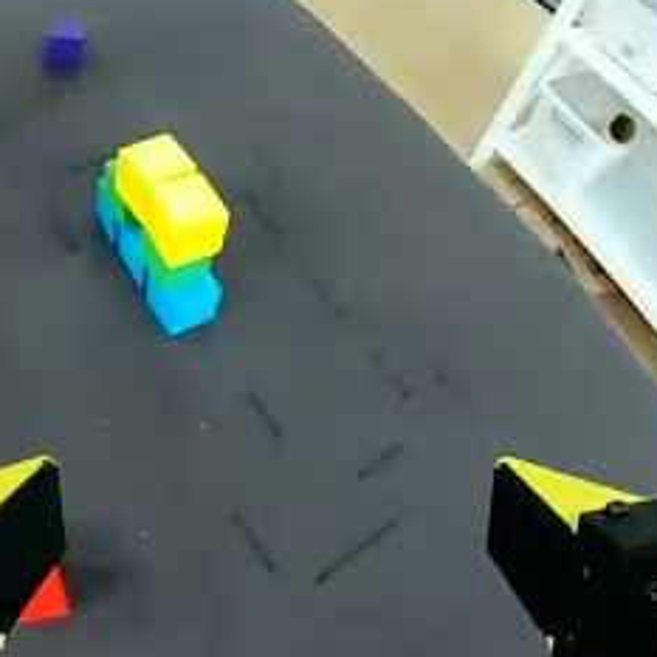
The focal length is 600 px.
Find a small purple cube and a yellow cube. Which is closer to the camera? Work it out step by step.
Small purple cube: at (69, 54), depth ≈ 45.1 cm
Yellow cube: at (187, 229), depth ≈ 27.7 cm
Depths: 27.7 < 45.1
Closer to the camera: yellow cube
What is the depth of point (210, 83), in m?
0.494
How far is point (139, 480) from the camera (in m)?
0.278
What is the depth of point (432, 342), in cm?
38.4
